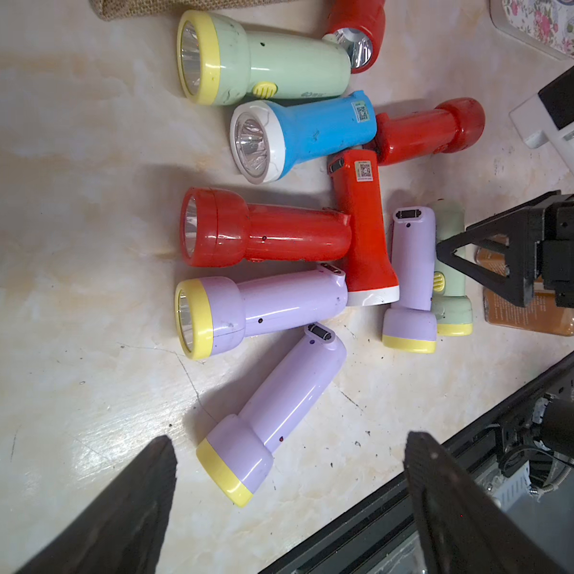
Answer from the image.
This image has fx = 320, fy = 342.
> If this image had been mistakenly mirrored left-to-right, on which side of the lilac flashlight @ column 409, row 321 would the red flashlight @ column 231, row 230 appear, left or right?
right
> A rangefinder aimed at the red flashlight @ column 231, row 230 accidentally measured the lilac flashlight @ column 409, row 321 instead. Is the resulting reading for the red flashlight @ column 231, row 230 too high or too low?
too high
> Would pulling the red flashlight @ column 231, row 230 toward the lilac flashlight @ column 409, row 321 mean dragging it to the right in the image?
yes
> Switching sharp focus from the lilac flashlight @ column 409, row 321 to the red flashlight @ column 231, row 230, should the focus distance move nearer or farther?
nearer
